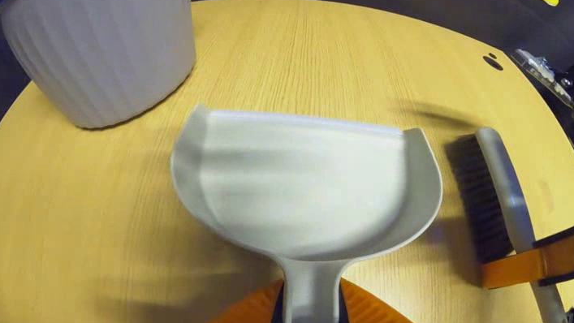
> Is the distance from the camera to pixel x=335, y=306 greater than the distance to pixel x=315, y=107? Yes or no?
no
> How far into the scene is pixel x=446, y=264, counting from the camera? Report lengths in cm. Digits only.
16.8
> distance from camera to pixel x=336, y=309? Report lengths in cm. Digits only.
9.4
